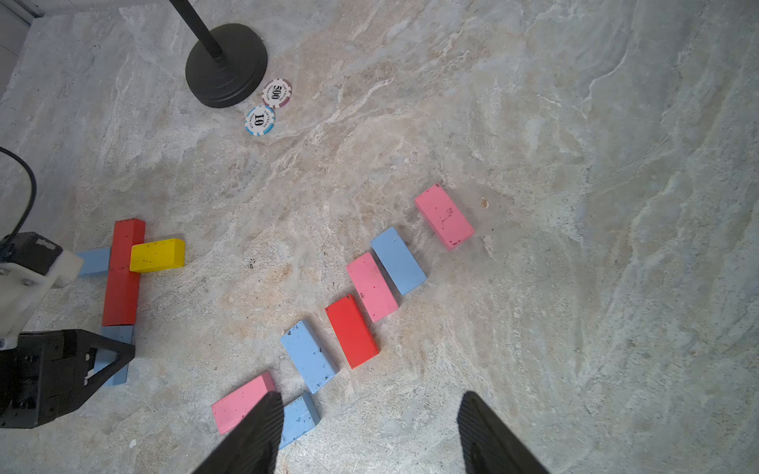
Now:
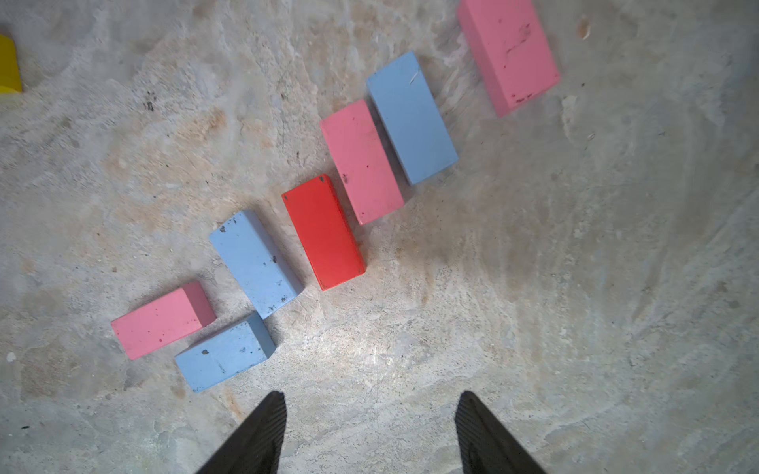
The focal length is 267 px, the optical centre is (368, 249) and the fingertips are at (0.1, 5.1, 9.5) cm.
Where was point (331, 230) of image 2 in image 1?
[356, 327]
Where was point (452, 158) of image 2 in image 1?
[423, 278]
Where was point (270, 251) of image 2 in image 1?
[318, 345]
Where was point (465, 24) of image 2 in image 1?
[419, 209]
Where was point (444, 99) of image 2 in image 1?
[415, 245]
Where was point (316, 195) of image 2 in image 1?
[345, 307]
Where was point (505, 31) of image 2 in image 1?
[439, 212]
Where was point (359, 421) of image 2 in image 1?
out of view
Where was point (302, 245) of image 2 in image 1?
[338, 339]
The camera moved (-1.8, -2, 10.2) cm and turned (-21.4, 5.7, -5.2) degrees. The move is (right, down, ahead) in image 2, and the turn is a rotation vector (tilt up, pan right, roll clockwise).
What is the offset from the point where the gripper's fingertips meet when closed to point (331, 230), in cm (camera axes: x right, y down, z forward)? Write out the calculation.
In image 1: (356, 327)
Lens distortion: small
With the camera's turn undone = (356, 327) rotated by (21.4, -5.7, 5.2) degrees = (327, 223)
Shift in y = 223 - 230 = -7 px, too small to triangulate
Estimated depth ~ 16.1 cm
Right of the camera = (x - centre x) * depth / focal length = (331 - 368) * 16.1 / 267 = -2.2 cm
Down from the camera = (y - centre y) * depth / focal length = (230 - 249) * 16.1 / 267 = -1.1 cm
From the fingertips = (right, down, depth) - fingertips = (-2.2, -1.1, 16.1) - (0.1, 5.1, 9.5) = (-2.3, -6.2, 6.6) cm
Between the fingers? no
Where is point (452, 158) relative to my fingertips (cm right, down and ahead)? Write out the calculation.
In image 1: (423, 278)
Lens distortion: small
With the camera's turn undone = (423, 278) rotated by (21.4, -5.7, 5.2) degrees = (398, 181)
Shift in x = 398 - 452 = -54 px
Pixels from centre = 398 - 368 = 30 px
Depth = (focal length * move right - pixels from centre * move ahead) / shift = (267 * (-1.8) - 30 * 10.2) / (-54) = (-480.6 - 306) / (-54) = -786.6 / (-54) = 14.6 cm
Right of the camera ~ 4.6 cm
Down from the camera ~ -4.6 cm
From the fingertips = (right, down, depth) - fingertips = (4.6, -4.6, 14.6) - (0.1, 5.1, 9.5) = (4.5, -9.7, 5.1) cm
Between the fingers? no
